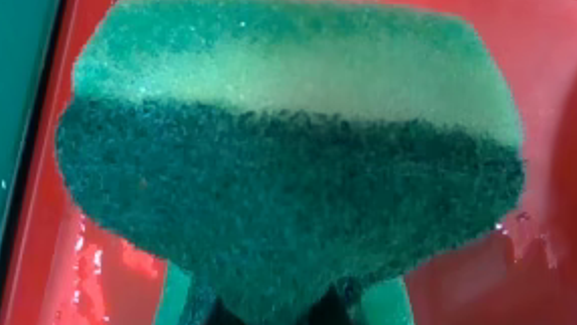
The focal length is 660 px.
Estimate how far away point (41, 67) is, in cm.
23.4
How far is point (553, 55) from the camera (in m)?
0.262
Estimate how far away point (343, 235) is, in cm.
7.7
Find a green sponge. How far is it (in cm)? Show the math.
Location: (291, 132)
Endpoints: (75, 200), (508, 94)
Apparent span = √((508 - 75)² + (200 - 94)²) = 446 px
Real span ≈ 5.4 cm
Distance from the camera = focal length · real span / apparent span = 660 · 5.4 / 446 = 8.0 cm
